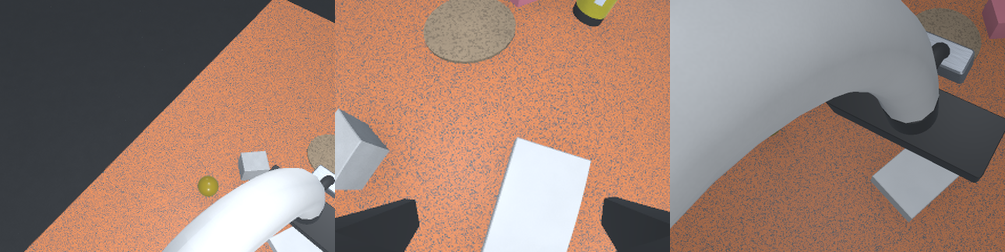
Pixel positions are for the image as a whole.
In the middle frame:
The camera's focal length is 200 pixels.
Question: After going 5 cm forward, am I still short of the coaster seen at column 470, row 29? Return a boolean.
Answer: true

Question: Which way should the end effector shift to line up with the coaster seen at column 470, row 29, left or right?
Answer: left

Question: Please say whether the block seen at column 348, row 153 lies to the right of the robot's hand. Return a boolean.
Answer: false

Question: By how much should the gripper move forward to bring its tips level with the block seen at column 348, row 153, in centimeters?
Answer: 1.1 cm

